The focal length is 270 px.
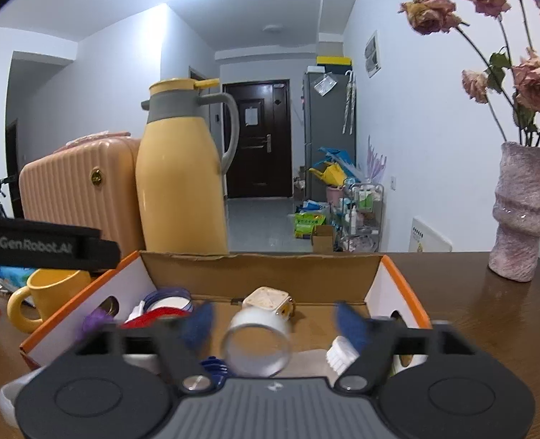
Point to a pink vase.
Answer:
(523, 213)

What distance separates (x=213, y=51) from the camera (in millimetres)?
3806

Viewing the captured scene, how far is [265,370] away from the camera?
175 mm

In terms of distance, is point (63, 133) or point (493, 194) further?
point (63, 133)

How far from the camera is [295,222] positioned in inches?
105.18

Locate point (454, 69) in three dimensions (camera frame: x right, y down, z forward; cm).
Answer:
(72.5, -62.6, 74.9)

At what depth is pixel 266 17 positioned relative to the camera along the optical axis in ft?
9.031

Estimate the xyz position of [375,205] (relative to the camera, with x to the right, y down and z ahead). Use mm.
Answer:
(768, -110, 1841)

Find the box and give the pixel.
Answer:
[261, 274]

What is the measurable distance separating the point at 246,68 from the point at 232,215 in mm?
2625

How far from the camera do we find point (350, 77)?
8.285 feet

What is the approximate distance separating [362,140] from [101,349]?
106.05 inches

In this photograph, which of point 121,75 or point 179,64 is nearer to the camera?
point 121,75

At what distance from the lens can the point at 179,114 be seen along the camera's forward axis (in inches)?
13.97

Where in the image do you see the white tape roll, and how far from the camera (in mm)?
(258, 345), 248 mm

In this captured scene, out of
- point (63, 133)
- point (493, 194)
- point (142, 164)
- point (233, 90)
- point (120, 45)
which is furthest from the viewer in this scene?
point (233, 90)

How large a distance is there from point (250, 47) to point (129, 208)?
449.2cm

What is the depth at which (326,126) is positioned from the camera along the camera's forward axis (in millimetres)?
2720

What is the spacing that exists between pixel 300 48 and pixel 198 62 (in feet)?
5.535

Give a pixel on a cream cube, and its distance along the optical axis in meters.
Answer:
(268, 300), 0.279 meters

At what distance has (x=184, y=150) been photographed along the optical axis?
0.357 metres
